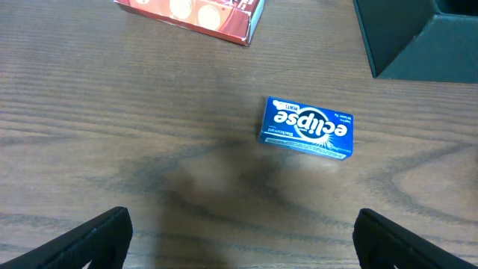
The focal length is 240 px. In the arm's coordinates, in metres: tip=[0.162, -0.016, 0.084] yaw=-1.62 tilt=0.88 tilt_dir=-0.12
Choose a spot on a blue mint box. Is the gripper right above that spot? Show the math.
Blue mint box: pixel (309, 129)
Where the gripper would land: (229, 231)
Error right in the picture ≈ 0.063 m
Error up in the picture ≈ 0.078 m
Picture right, in the arm's axes = (cos(yaw), sin(yaw)) = (cos(-1.62), sin(-1.62)) = (-0.049, -0.999)
Picture up, in the arm's axes = (-sin(yaw), cos(yaw)) = (0.999, -0.049)
Move = error right × picture right + error up × picture up = 0.063 × (-0.049, -0.999) + 0.078 × (0.999, -0.049) = (0.075, -0.067) m
Target = tip + move = (0.162, -0.016) + (0.075, -0.067) = (0.237, -0.083) m
Distance to move = √(0.075² + (-0.067)²) = 0.101 m
Lined up (within 0.02 m)? 0.101 ≥ 0.02, so no
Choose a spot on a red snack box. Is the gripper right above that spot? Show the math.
Red snack box: pixel (225, 19)
Where the gripper would land: (229, 231)
Error right in the picture ≈ -0.009 m
Error up in the picture ≈ 0.185 m
Picture right, in the arm's axes = (cos(yaw), sin(yaw)) = (cos(-1.62), sin(-1.62)) = (-0.049, -0.999)
Picture up, in the arm's axes = (-sin(yaw), cos(yaw)) = (0.999, -0.049)
Move = error right × picture right + error up × picture up = -0.009 × (-0.049, -0.999) + 0.185 × (0.999, -0.049) = (0.185, 0.000) m
Target = tip + move = (0.162, -0.016) + (0.185, 0.000) = (0.347, -0.016) m
Distance to move = √(0.185² + 0.000²) = 0.185 m
Lined up (within 0.02 m)? 0.185 ≥ 0.02, so no
